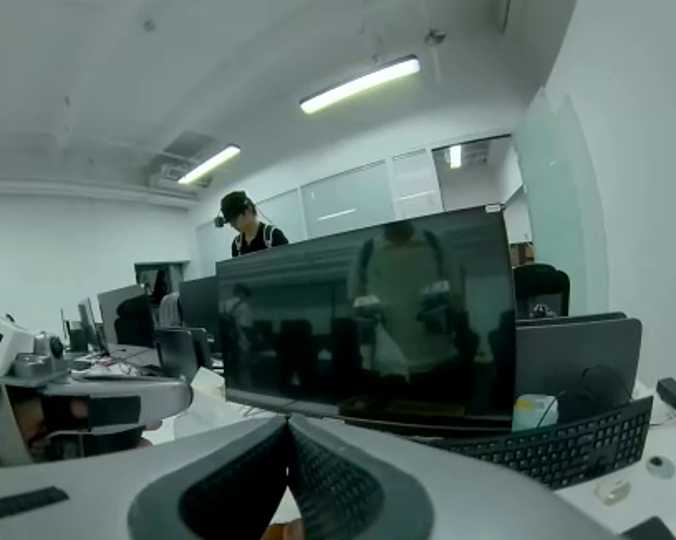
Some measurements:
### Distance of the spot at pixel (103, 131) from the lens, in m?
About 2.18 meters.

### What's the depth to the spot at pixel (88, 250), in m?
About 2.63 meters.

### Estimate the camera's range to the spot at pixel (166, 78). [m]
About 1.97 meters.

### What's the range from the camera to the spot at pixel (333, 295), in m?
About 0.46 meters.

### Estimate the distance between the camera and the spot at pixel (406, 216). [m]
About 2.80 meters.

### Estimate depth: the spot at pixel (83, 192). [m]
About 2.43 meters.

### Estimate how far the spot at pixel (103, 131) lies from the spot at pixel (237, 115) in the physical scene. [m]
About 1.84 meters.

